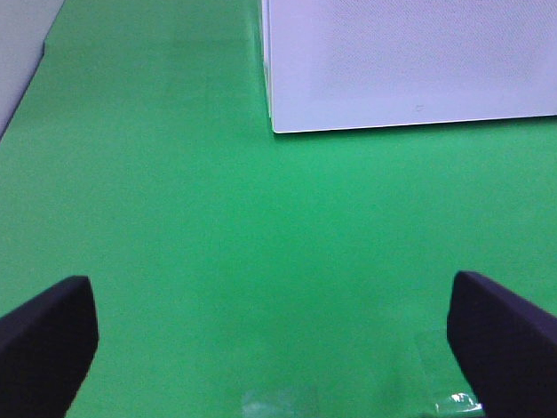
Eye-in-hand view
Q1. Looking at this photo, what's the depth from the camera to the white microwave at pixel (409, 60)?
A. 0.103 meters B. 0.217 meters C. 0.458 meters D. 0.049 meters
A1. C

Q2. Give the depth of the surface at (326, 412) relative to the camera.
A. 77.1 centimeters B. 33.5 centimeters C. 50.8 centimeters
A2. B

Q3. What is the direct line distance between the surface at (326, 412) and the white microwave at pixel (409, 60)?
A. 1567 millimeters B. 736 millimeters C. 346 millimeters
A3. C

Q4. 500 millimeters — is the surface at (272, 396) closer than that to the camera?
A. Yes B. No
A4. A

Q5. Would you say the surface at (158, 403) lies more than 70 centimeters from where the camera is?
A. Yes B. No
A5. B

